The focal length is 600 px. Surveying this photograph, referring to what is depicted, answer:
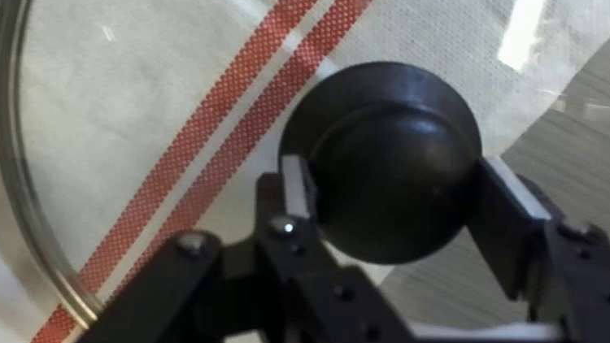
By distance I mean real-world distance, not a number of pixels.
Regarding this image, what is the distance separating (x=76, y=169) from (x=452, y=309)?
6.01 inches

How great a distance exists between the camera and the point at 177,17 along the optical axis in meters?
0.20

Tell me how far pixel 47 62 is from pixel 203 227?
81 mm

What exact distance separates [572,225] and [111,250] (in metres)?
0.16

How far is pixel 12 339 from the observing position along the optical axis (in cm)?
23.7

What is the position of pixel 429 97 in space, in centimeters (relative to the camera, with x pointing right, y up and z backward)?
(3.5, 2.1, -17.0)

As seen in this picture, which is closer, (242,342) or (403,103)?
(403,103)

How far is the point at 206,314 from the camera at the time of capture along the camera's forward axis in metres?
0.12

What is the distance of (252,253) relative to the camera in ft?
0.42

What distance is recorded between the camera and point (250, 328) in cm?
12.4

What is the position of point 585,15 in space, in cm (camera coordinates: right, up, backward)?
(9.4, 5.3, -20.2)

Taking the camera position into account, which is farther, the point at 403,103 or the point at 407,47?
the point at 407,47

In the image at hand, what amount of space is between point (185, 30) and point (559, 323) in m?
0.14

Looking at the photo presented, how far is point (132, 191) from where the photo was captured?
0.712 feet

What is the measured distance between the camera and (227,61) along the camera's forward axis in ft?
0.66

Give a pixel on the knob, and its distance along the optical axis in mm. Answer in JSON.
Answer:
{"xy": [395, 193], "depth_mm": 160}

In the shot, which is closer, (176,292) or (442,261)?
(176,292)

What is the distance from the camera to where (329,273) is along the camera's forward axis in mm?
105
